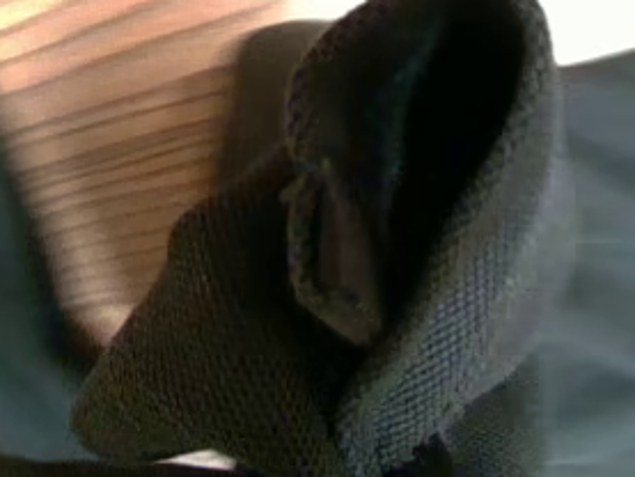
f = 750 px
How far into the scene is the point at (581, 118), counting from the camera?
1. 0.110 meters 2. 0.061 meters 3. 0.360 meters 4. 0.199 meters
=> 4. 0.199 meters
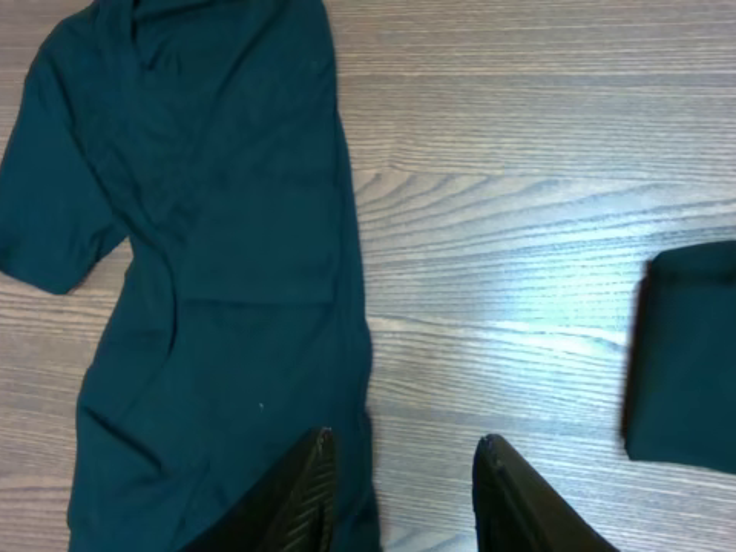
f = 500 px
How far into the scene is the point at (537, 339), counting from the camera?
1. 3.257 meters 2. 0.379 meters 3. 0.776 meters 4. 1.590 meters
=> 2. 0.379 meters
